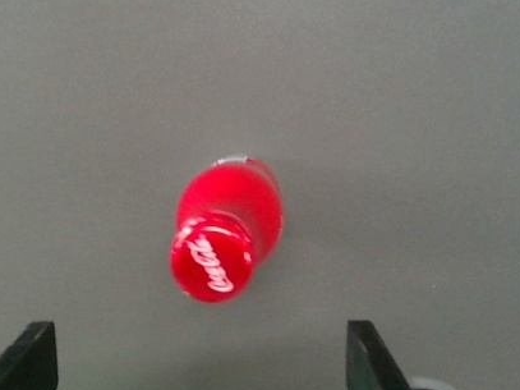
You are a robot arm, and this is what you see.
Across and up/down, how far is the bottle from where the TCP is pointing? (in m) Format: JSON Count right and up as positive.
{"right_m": 0.010, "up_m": 0.035}
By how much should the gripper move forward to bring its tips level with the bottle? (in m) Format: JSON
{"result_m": 0.014}
